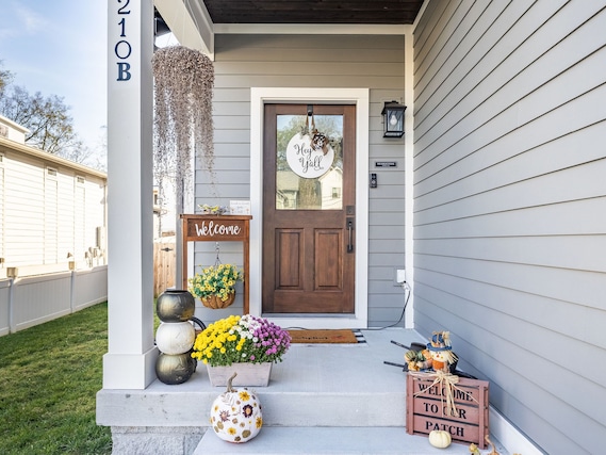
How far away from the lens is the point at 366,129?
3.36m

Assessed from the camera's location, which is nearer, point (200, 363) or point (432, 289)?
point (200, 363)

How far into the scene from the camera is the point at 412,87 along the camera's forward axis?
336 cm

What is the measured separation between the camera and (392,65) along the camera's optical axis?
11.0 ft

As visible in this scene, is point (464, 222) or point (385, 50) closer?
point (464, 222)

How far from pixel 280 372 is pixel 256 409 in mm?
480

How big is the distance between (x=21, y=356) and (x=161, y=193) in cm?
266

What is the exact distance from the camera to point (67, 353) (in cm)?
392

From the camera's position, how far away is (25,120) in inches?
414

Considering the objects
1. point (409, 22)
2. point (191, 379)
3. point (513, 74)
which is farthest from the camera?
point (409, 22)

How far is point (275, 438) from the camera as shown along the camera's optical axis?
5.86ft

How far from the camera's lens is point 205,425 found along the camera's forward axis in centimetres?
191

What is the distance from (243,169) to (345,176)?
0.90 m

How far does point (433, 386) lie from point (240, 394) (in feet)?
2.90

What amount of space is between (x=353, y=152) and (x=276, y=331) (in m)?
1.96

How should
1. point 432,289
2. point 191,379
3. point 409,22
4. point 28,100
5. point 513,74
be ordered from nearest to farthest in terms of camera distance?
point 513,74, point 191,379, point 432,289, point 409,22, point 28,100

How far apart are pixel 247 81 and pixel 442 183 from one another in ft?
6.14

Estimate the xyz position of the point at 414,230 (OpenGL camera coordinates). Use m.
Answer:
(0.94, -0.03, -3.29)

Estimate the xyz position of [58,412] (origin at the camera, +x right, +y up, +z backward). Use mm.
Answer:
(-1667, -1261, -2634)

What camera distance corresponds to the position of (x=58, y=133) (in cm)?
1101

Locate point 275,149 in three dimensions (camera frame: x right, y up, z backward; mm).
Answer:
(-246, 693, -3459)

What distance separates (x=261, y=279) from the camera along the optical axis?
11.1 feet

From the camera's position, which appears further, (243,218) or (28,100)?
(28,100)
